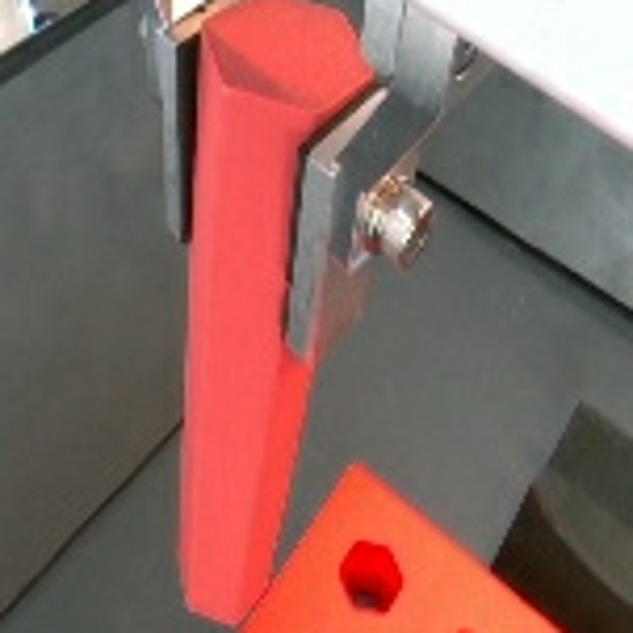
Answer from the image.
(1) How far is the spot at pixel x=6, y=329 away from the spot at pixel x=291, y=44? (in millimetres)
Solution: 323 millimetres
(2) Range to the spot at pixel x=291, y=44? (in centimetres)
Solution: 13.1 centimetres
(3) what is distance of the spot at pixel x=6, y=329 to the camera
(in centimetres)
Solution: 39.0 centimetres
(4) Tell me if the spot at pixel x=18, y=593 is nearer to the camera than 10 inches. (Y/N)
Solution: N
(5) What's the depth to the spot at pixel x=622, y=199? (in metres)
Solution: 0.573 metres
